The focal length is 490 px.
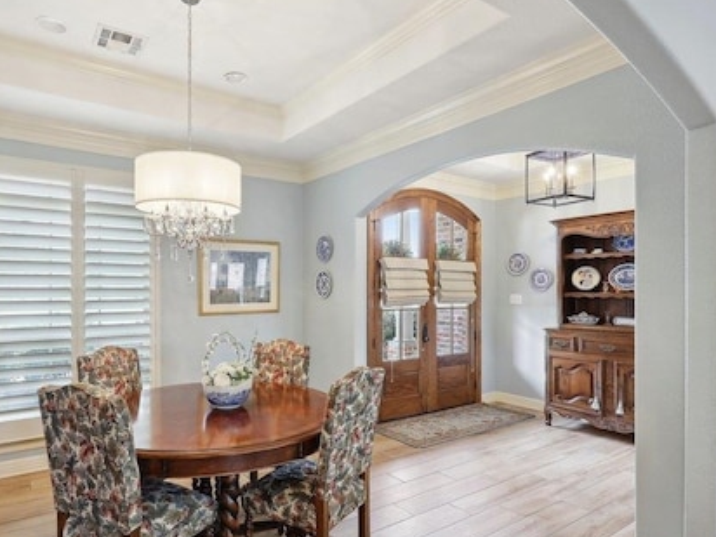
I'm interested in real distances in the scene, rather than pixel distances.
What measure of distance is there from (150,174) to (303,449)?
5.18 ft

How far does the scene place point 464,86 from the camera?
3153 millimetres

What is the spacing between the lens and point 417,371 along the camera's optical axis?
18.0 ft

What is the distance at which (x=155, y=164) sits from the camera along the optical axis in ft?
8.08

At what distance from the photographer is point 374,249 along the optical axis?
204 inches

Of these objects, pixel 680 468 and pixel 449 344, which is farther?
pixel 449 344

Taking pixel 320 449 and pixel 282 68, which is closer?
pixel 320 449

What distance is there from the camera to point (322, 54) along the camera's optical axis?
124 inches

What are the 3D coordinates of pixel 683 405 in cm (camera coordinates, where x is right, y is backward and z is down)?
(150, -236, 64)

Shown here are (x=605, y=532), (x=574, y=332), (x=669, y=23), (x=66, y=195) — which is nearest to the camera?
(x=669, y=23)

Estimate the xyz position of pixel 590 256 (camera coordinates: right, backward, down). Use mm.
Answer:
(2339, -5189, -112)

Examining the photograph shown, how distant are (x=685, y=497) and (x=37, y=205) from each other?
14.1 feet

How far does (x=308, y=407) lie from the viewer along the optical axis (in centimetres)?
251

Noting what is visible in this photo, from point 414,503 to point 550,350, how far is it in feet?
8.47

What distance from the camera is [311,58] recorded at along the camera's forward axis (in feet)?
10.5

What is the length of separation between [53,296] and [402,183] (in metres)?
2.84

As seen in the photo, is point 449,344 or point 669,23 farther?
point 449,344

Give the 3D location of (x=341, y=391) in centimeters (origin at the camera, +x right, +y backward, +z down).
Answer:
(-7, -201, 52)

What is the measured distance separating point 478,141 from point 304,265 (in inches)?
88.4

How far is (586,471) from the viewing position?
12.5 ft

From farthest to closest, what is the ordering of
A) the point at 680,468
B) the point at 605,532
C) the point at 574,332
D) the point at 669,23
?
the point at 574,332 → the point at 605,532 → the point at 680,468 → the point at 669,23

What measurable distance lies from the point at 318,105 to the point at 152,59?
1.18 meters

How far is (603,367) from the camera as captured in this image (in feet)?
15.3
